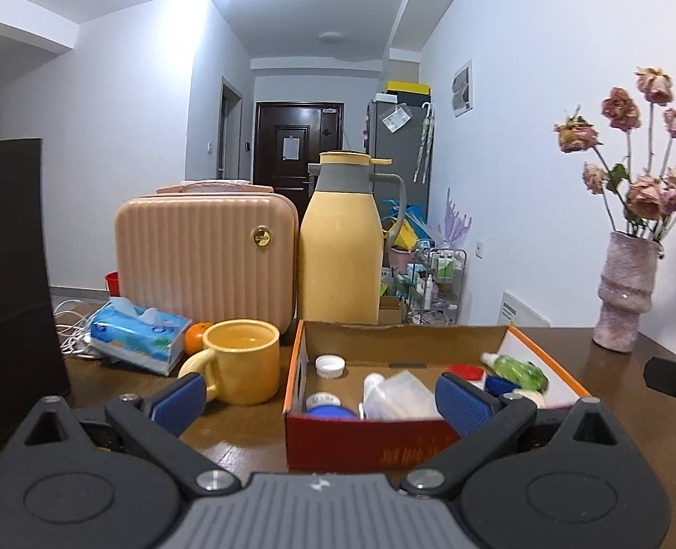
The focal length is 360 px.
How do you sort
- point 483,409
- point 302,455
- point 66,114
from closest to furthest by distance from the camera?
1. point 483,409
2. point 302,455
3. point 66,114

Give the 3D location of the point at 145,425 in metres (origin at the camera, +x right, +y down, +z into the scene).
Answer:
(-0.047, 0.037, 0.073)

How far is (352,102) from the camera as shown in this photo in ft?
14.383

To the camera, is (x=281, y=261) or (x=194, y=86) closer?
(x=281, y=261)

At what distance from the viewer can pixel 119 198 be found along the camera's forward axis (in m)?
2.534

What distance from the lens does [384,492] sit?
5.5 centimetres

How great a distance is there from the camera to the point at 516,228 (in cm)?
151.1

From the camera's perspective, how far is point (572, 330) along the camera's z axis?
0.696m

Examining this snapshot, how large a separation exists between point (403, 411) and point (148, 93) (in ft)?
9.912

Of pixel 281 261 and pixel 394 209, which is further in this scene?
pixel 394 209

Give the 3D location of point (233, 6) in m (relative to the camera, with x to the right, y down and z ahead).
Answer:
(-0.933, -2.520, 2.573)

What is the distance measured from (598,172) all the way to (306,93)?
4.478m

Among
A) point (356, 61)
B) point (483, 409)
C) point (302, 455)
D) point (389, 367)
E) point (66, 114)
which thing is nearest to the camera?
point (483, 409)

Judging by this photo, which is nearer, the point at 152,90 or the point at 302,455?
the point at 302,455

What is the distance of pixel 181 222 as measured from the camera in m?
0.510

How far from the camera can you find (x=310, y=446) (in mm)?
293

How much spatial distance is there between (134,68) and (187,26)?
1.854ft

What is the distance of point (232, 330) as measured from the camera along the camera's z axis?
0.463m

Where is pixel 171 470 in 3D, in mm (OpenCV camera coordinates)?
(-33, 39, 58)

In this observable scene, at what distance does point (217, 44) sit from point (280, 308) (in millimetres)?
3314

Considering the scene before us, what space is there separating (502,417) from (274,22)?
4.009 m

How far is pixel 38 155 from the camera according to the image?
28.8 cm

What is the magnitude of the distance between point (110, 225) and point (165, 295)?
104.78 inches
